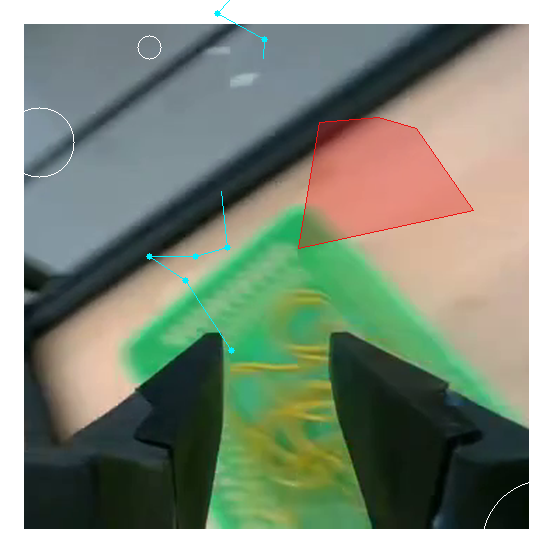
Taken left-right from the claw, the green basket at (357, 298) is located 5 cm to the right.
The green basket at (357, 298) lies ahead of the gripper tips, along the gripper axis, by 11 cm.
